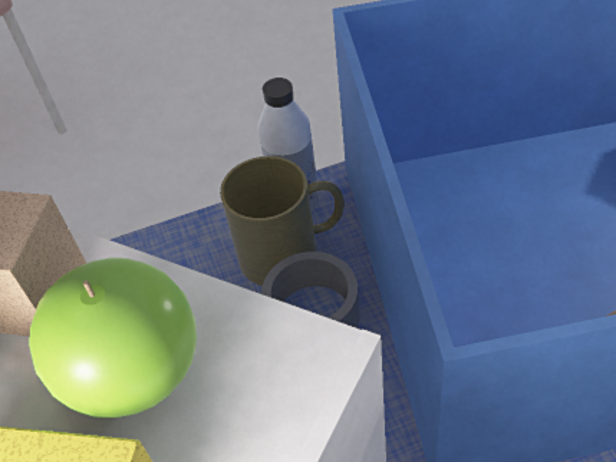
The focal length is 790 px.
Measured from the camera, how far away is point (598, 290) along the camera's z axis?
31.05 inches

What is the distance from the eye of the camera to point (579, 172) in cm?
89.2

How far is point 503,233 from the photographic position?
0.85 meters

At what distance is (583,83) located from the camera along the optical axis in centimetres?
88.2

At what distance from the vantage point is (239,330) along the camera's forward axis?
45.7 centimetres

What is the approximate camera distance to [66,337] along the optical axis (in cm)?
37.8

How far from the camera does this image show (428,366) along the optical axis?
0.58m

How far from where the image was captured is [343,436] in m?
0.44

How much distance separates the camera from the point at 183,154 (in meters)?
2.35
